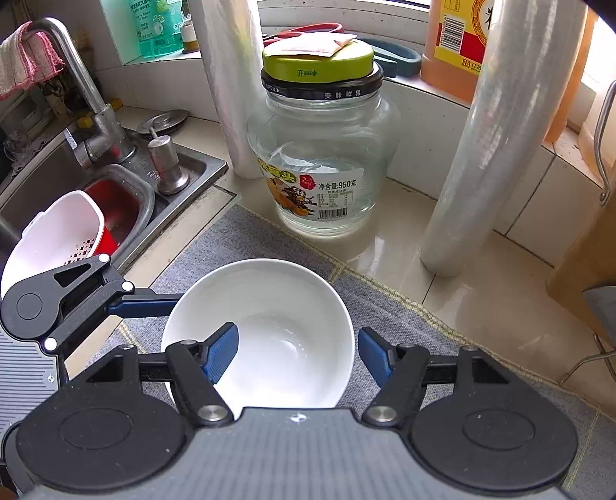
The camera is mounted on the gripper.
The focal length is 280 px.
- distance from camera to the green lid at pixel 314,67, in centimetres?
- 13.0 cm
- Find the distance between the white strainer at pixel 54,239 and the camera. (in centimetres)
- 32.4 cm
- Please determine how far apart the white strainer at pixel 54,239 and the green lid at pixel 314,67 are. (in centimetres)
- 43.8 cm
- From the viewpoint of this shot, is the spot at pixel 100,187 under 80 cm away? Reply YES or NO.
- YES
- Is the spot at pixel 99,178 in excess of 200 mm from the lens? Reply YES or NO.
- YES
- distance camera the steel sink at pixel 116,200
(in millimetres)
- 326 mm
